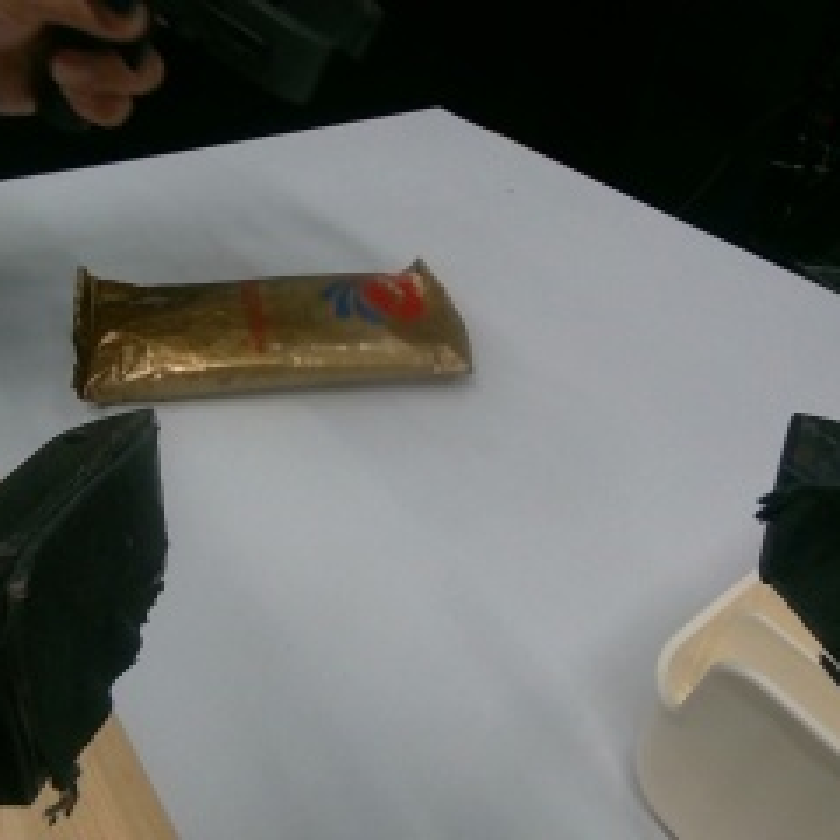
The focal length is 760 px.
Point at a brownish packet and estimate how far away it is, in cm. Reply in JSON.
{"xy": [267, 334], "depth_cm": 37.1}
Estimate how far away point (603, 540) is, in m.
0.315
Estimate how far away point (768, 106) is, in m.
1.455
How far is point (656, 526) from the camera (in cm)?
32.3
